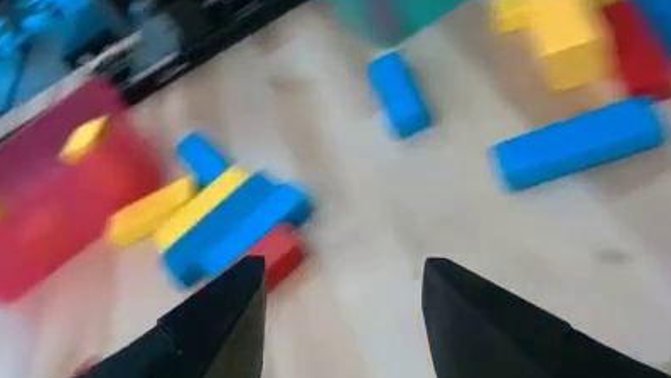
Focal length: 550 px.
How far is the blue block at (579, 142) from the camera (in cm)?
28.6
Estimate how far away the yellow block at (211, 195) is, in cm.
38.0
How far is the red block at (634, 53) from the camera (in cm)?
26.9
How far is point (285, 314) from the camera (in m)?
0.30
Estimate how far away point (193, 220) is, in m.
0.37
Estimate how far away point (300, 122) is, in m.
0.41
